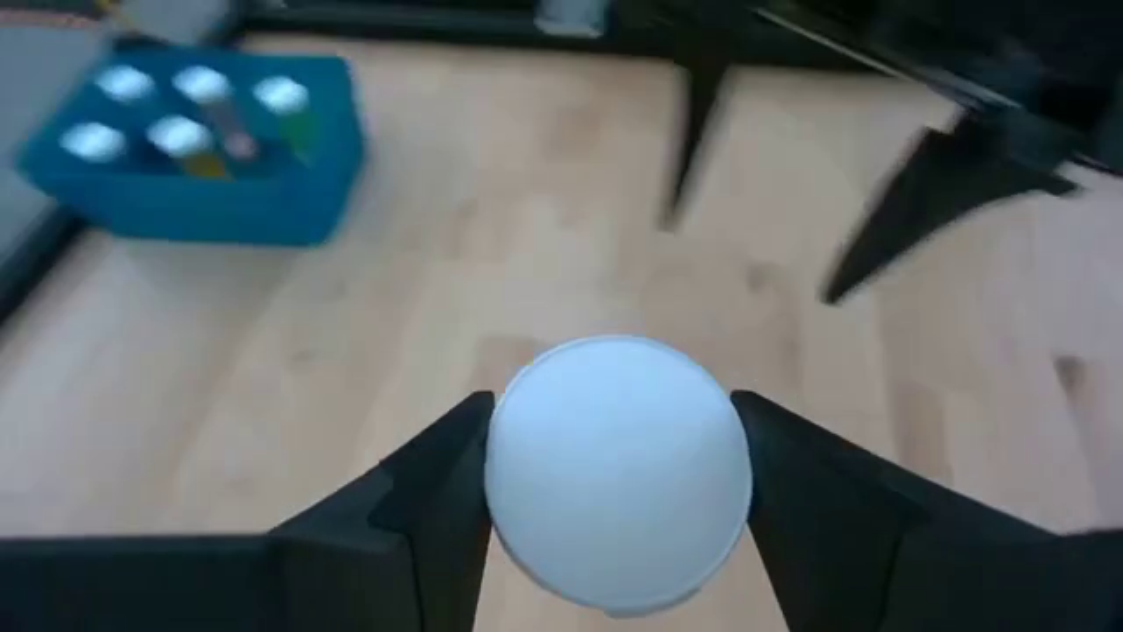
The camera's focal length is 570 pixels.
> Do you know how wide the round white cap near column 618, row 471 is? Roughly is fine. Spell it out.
Forty-four millimetres
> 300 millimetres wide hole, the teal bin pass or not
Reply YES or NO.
YES
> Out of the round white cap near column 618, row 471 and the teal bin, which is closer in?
The round white cap
